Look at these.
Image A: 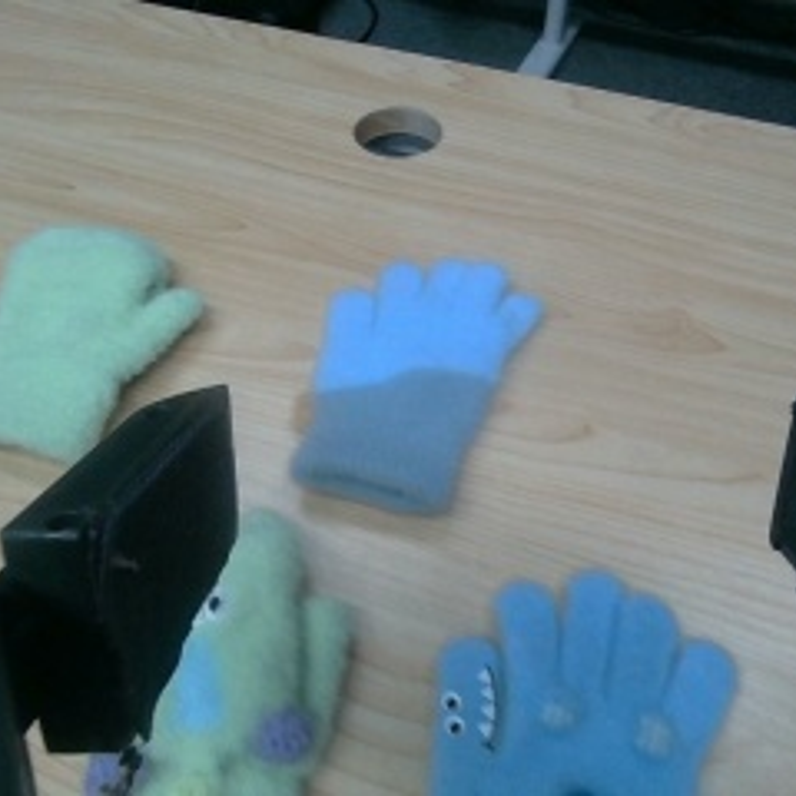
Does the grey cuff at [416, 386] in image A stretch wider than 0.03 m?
yes
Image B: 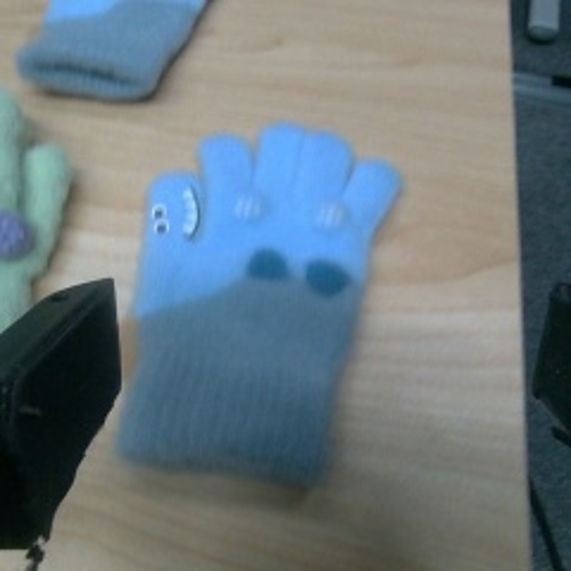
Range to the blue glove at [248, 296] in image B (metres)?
Depth: 0.158 m.
